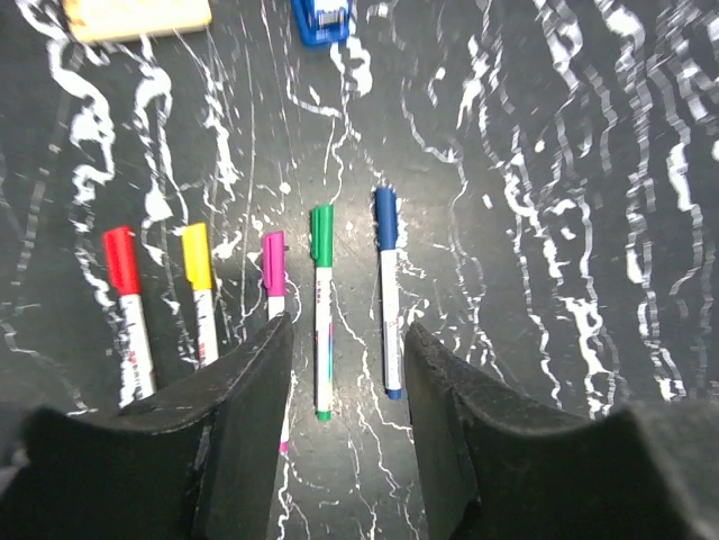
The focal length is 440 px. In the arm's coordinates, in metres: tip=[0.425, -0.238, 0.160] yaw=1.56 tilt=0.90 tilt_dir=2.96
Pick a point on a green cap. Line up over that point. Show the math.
Green cap: at (322, 214)
Spot straight below the gripper: (303, 303)
Offset right in the picture: about 0.010 m
Offset up in the picture: about 0.057 m
Picture right, in the arm's axes = (cos(yaw), sin(yaw)) = (cos(1.56), sin(1.56)) = (0.011, 1.000)
Picture up, in the arm's axes = (-sin(yaw), cos(yaw)) = (-1.000, 0.011)
Move = offset right * picture right + offset up * picture up = 0.010 * (0.011, 1.000) + 0.057 * (-1.000, 0.011) = (-0.057, 0.011) m
Target = tip + move = (0.425, -0.238) + (-0.057, 0.011) = (0.368, -0.227) m
Length of the move = sqrt((-0.057)^2 + 0.011^2) = 0.058 m
Lined up before the move (within 0.02 m)? 0.058 >= 0.02, so no
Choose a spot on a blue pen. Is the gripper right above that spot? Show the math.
Blue pen: at (385, 197)
Spot straight below the gripper: (303, 303)
Offset right in the picture: about 0.052 m
Offset up in the picture: about 0.070 m
Picture right, in the arm's axes = (cos(yaw), sin(yaw)) = (cos(1.56), sin(1.56)) = (0.011, 1.000)
Picture up, in the arm's axes = (-sin(yaw), cos(yaw)) = (-1.000, 0.011)
Move = offset right * picture right + offset up * picture up = 0.052 * (0.011, 1.000) + 0.070 * (-1.000, 0.011) = (-0.069, 0.053) m
Target = tip + move = (0.425, -0.238) + (-0.069, 0.053) = (0.356, -0.185) m
Length of the move = sqrt((-0.069)^2 + 0.053^2) = 0.087 m
Lined up (within 0.02 m)? 0.087 >= 0.02, so no
